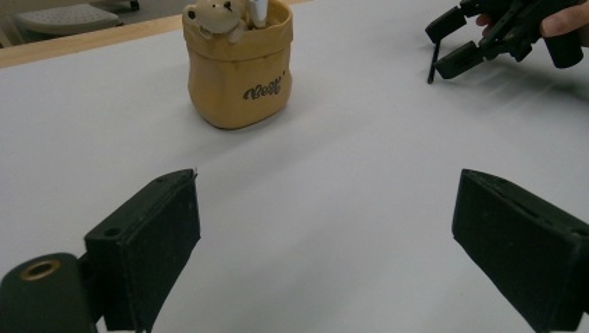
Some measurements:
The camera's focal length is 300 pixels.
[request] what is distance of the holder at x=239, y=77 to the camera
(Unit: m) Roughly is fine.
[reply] 0.21 m
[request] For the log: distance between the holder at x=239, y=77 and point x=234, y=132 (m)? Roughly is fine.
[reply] 0.05 m
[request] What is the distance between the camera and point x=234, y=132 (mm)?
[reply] 242 mm
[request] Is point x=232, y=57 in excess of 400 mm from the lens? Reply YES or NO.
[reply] NO
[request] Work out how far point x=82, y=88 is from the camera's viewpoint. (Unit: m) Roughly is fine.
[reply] 0.27 m
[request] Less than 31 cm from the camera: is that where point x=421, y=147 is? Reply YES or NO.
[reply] YES
